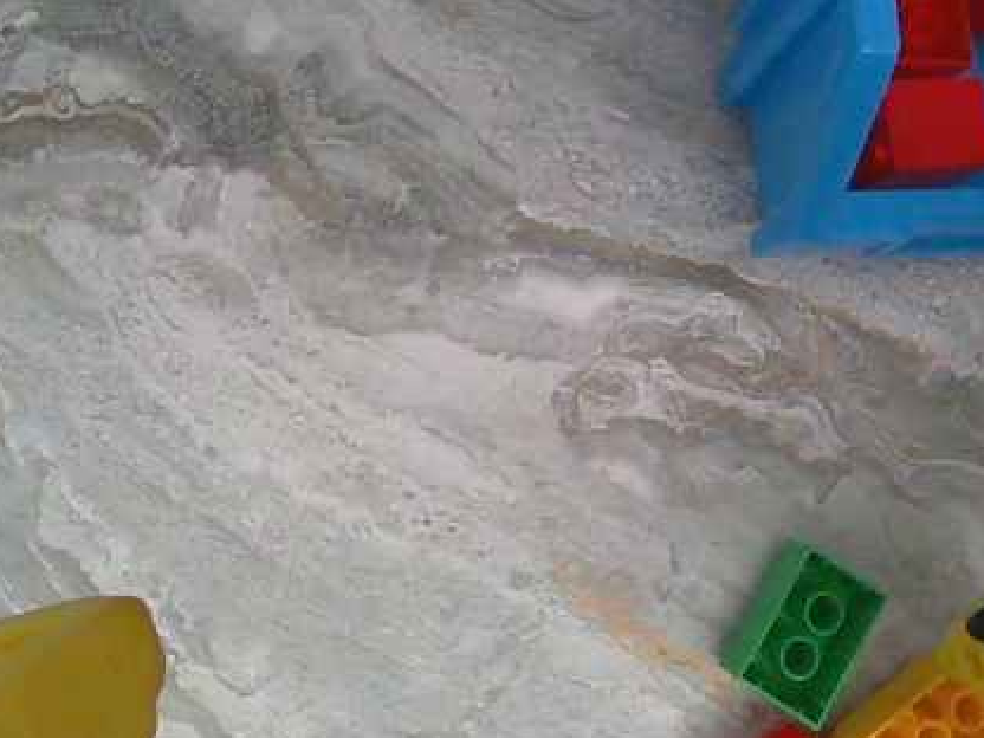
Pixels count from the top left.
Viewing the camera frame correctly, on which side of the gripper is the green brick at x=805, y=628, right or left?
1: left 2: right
2
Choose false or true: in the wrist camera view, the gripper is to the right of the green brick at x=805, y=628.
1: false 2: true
1
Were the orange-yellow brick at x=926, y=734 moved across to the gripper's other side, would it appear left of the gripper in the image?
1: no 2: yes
2
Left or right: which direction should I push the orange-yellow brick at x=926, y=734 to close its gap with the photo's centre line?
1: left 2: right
1
